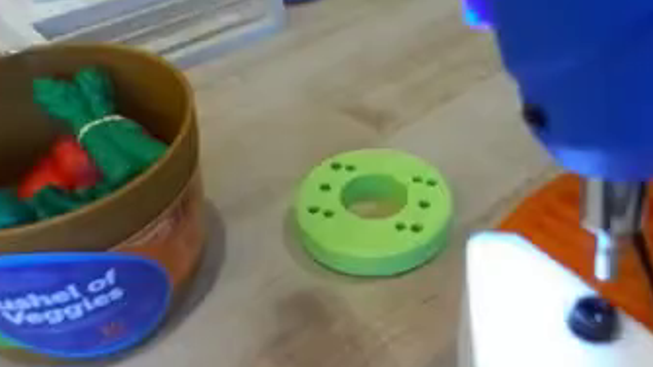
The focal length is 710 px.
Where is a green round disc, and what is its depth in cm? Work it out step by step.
Location: (375, 194)
Edges: (295, 212), (451, 212)
Size in the image = 451 - 295 = 156 px
Real size: about 8.5 cm
Depth = focal length * real size / size in the image = 710 * 8.5 / 156 = 38.7 cm
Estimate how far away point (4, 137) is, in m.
0.364
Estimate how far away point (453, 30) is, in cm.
58.9
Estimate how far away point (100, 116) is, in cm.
33.4
